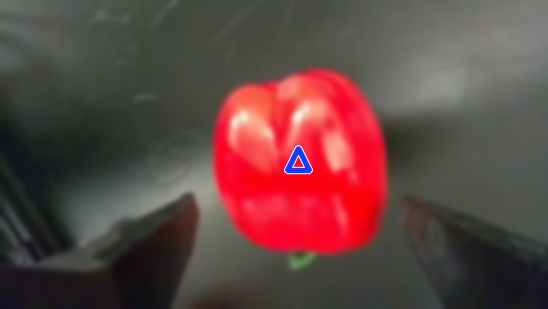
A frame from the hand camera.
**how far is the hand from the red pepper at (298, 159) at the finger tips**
2.0 centimeters.

